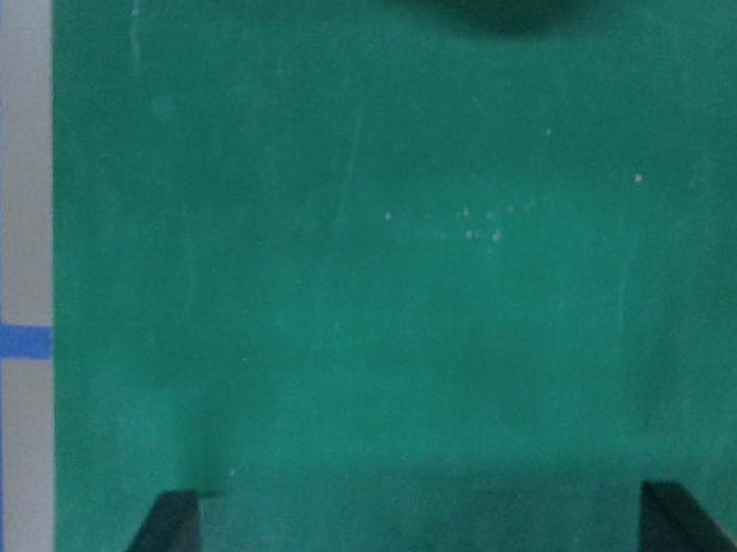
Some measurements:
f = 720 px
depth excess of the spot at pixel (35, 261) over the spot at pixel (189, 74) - 2.9 in
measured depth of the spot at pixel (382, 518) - 6.1 in
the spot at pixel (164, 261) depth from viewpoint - 5.5 in
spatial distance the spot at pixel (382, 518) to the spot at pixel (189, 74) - 3.9 in
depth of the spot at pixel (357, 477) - 6.0 in
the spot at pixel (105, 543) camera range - 5.9 in
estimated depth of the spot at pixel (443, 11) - 5.4 in
